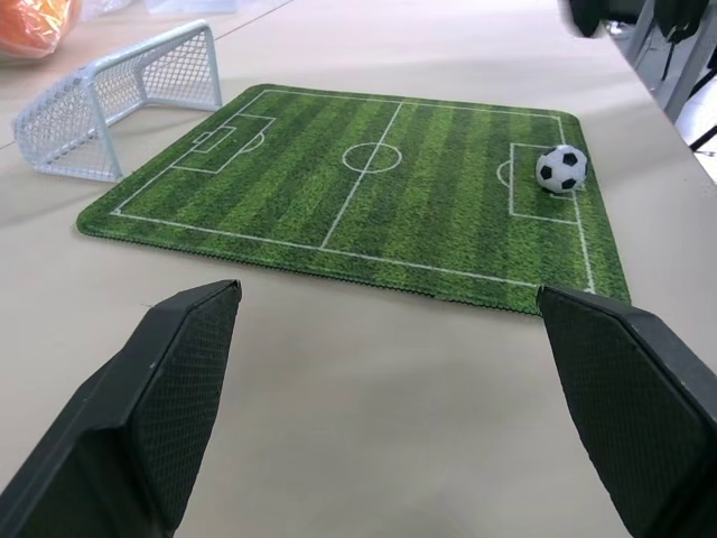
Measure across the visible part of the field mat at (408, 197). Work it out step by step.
Actual size ≈ 23.4 cm
Edges: (140, 168), (607, 220)
Apparent size = √((607 − 140)² + (220 − 168)²) = 470 px
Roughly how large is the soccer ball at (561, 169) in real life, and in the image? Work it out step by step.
Actual size ≈ 2.2 cm
Edges: (536, 169), (586, 169)
Apparent size = 586 − 536 = 50 px
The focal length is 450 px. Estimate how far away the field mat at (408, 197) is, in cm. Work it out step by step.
Distance from the camera = focal length × actual size ÷ apparent size = 450 × 23.4 ÷ 470 = 22.4 cm
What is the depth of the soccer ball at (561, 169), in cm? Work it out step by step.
Distance from the camera = focal length × actual size ÷ apparent size = 450 × 2.2 ÷ 50 = 19.8 cm
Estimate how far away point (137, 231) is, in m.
0.191
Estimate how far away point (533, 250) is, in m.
0.178
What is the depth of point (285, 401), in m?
0.124
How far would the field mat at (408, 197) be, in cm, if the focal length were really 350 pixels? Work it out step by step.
Distance from the camera = focal length × actual size ÷ apparent size = 350 × 23.4 ÷ 470 = 17.4 cm
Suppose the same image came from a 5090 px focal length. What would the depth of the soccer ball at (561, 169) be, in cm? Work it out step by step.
Distance from the camera = focal length × actual size ÷ apparent size = 5090 × 2.2 ÷ 50 = 224.0 cm
